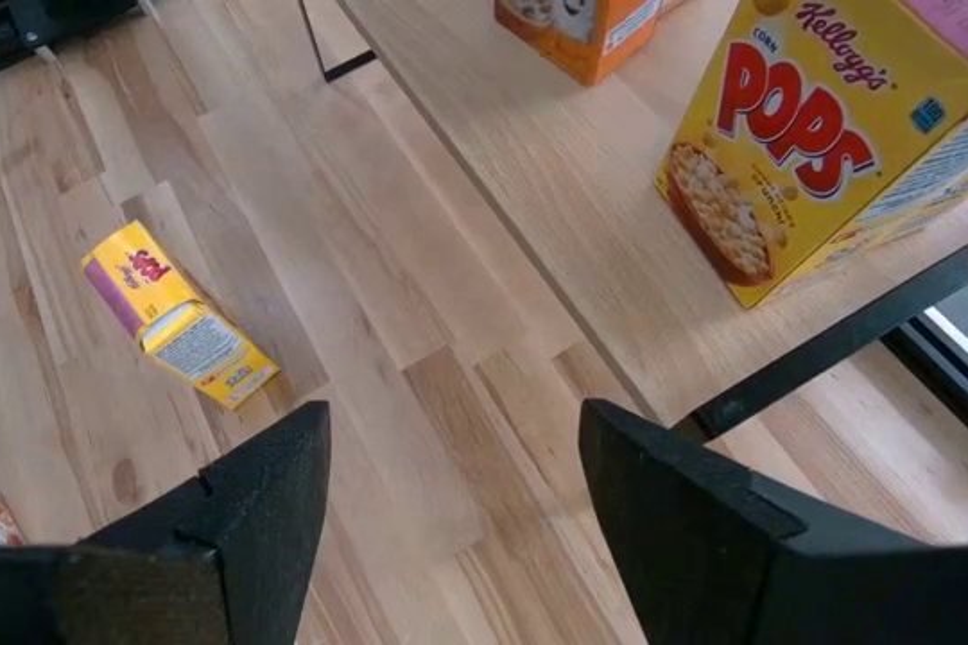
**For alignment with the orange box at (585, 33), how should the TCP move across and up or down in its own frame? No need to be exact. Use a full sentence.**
Relative to where the gripper currently aims, the orange box at (585, 33) lies 7 centimetres right and 9 centimetres up.

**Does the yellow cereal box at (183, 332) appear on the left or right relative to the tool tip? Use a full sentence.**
In this image, the yellow cereal box at (183, 332) sits on the gripper's left.

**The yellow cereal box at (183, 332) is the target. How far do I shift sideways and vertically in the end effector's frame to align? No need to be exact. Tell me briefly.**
Move 13 centimetres left and 5 centimetres down.

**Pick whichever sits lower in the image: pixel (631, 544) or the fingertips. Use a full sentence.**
Pixel (631, 544) is lower in the image.

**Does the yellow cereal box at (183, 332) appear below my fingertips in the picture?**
No.

